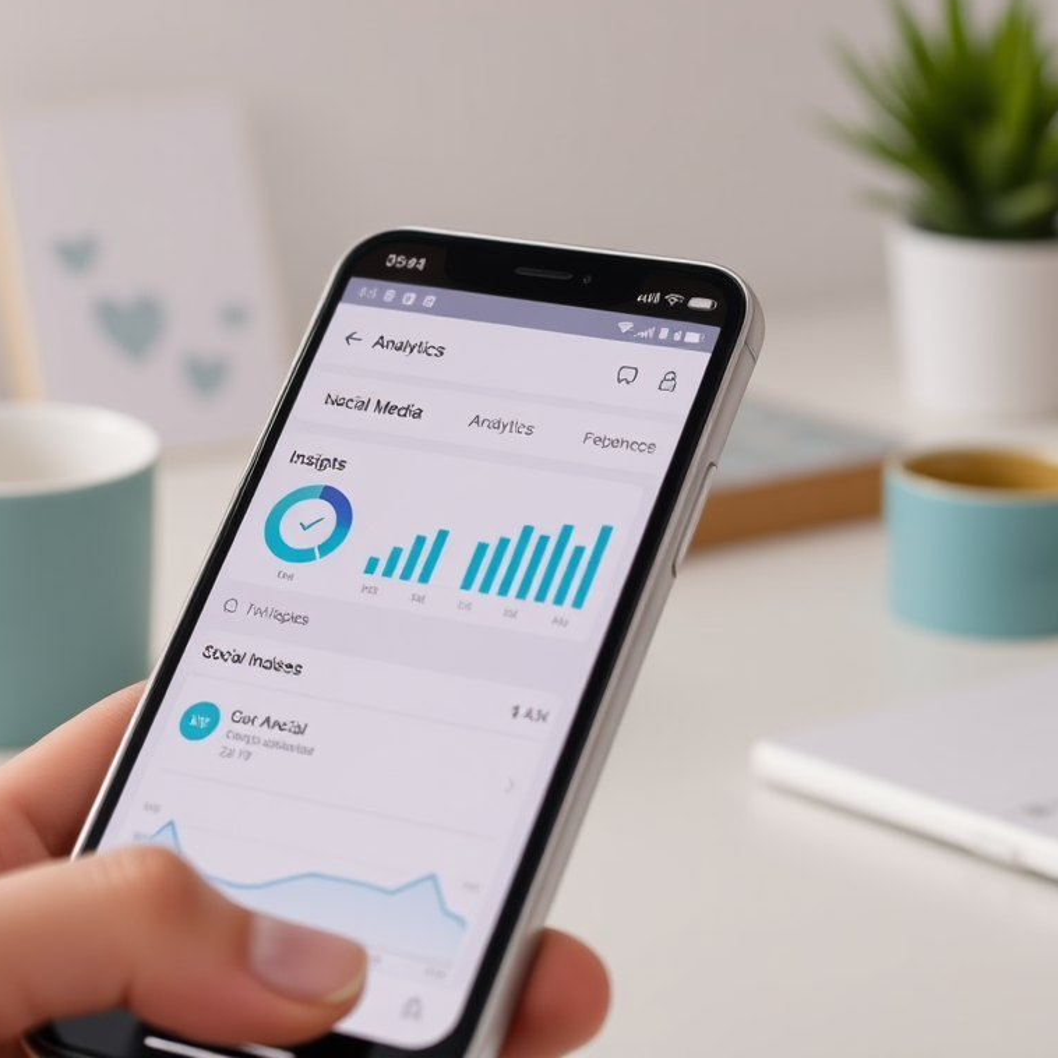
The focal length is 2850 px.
Query: Give your best guess for how wide the framed card with hearts is. Give it in centimetres.
Result: 11.5
Query: In this picture, how far from the camera is the framed card with hearts? Give it in centimetres.
Result: 111.9
